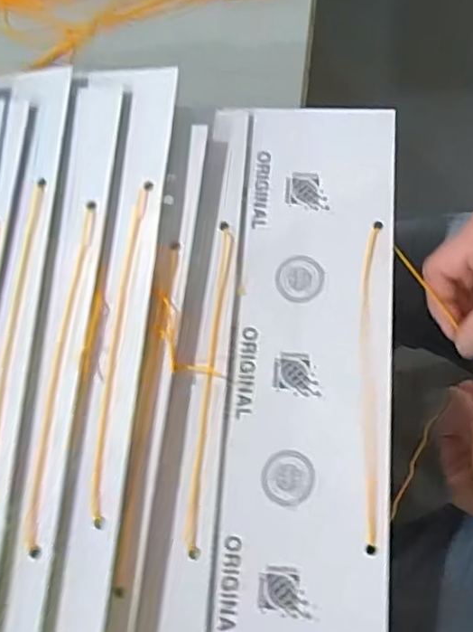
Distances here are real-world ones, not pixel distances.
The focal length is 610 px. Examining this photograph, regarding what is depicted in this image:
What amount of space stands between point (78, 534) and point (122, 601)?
0.127ft

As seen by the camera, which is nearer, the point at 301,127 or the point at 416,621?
the point at 301,127

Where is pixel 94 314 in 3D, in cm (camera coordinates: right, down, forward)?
(-7.2, -0.3, 35.1)

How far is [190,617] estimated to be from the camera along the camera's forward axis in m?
0.324

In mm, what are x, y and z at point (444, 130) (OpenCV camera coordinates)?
(461, -410, 1259)

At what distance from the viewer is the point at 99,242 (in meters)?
0.359

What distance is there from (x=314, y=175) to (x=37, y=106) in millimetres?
168

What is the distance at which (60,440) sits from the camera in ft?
1.101

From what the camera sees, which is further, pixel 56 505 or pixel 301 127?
pixel 301 127

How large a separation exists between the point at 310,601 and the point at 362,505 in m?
0.053

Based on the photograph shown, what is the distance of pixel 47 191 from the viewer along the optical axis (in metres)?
0.369

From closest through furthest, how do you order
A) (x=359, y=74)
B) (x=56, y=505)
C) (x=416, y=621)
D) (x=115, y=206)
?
(x=56, y=505) → (x=115, y=206) → (x=416, y=621) → (x=359, y=74)

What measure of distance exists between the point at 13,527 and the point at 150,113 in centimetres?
23.2

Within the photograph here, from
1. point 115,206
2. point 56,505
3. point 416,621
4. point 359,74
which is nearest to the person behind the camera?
point 56,505

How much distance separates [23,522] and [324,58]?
45.89 inches

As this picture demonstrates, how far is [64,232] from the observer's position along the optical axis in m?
0.362

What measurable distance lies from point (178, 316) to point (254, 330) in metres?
0.043

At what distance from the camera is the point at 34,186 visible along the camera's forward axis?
0.369m

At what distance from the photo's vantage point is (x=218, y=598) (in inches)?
12.86

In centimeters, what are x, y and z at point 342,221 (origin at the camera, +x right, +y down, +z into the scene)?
(6.6, -5.8, 35.8)

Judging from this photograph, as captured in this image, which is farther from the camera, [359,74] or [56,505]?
[359,74]

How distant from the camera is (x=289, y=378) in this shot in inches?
13.60

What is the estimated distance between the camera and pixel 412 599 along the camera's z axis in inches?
19.70
